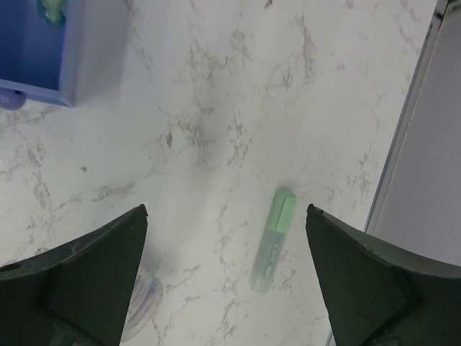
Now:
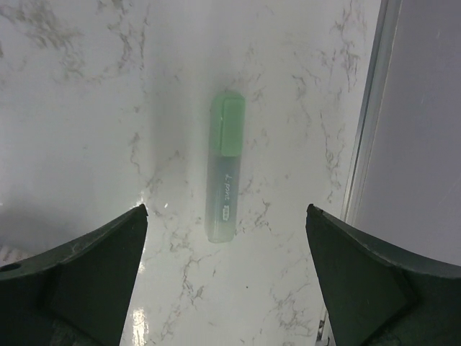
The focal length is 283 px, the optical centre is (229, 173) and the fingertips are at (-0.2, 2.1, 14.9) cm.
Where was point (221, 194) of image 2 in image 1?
[268, 257]
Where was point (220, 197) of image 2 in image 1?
[266, 259]
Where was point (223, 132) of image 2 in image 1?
[281, 216]
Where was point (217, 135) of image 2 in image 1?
[275, 216]
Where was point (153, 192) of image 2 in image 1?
[224, 245]
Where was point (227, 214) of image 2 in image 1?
[269, 272]
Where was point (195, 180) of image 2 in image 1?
[251, 243]
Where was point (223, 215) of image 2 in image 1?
[266, 273]
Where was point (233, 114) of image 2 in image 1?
[289, 206]
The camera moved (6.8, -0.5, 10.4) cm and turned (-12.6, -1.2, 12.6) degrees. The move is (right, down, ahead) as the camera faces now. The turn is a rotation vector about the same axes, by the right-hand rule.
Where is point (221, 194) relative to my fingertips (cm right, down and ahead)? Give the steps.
Same point in image 1: (268, 257)
Lens distortion: small
Corrected for the turn = (268, 257) rotated by (12.6, 1.2, -12.6) degrees = (283, 182)
Parallax in x = 283 - 221 = 62 px
Pixels from centre = 283 - 229 = 54 px
Depth = (focal length * move right - pixels from centre * move ahead) / parallax = (283 * 6.8 - 54 * 10.4) / 62 = (1924.4 - 561.6) / 62 = 1362.8 / 62 = 22.0 cm
Right of the camera = (x - centre x) * depth / focal length = (221 - 229) * 22.0 / 283 = -0.6 cm
Down from the camera = (y - centre y) * depth / focal length = (194 - 173) * 22.0 / 283 = 1.6 cm
Offset = (right, down, depth) - fingertips = (-0.6, 1.6, 22.0) - (-0.2, 2.1, 14.9) = (-0.4, -0.5, 7.1) cm
If I closed now, would that point be between the fingertips? no
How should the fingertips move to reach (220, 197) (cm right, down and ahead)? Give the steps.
Same point in image 1: (266, 259)
Lens distortion: small
Corrected for the turn = (266, 259) rotated by (12.6, 1.2, -12.6) degrees = (281, 185)
Parallax in x = 281 - 220 = 61 px
Pixels from centre = 281 - 229 = 52 px
Depth = (focal length * move right - pixels from centre * move ahead) / parallax = (283 * 6.8 - 52 * 10.4) / 61 = (1924.4 - 540.8) / 61 = 1383.6 / 61 = 22.7 cm
Right of the camera = (x - centre x) * depth / focal length = (220 - 229) * 22.7 / 283 = -0.7 cm
Down from the camera = (y - centre y) * depth / focal length = (197 - 173) * 22.7 / 283 = 1.9 cm
Offset = (right, down, depth) - fingertips = (-0.7, 1.9, 22.7) - (-0.2, 2.1, 14.9) = (-0.5, -0.2, 7.8) cm
If I closed now, would that point be between the fingertips? no
